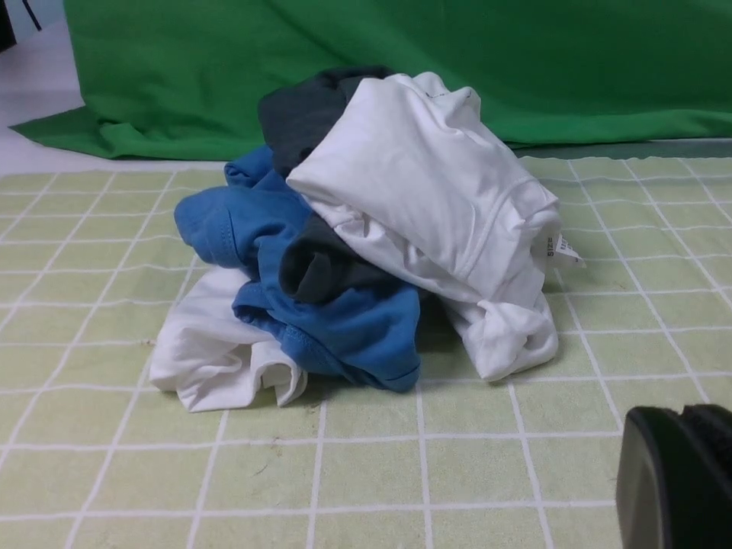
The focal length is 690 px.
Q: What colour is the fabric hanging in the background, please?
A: The fabric hanging in the background is green.
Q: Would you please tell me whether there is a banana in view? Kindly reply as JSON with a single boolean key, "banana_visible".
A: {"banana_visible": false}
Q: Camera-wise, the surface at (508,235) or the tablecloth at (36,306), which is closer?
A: It looks like the surface at (508,235) is nearer.
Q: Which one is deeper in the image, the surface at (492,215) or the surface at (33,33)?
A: The surface at (33,33) is further.
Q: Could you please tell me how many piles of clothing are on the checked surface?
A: There is one pile of clothing on the checked surface.
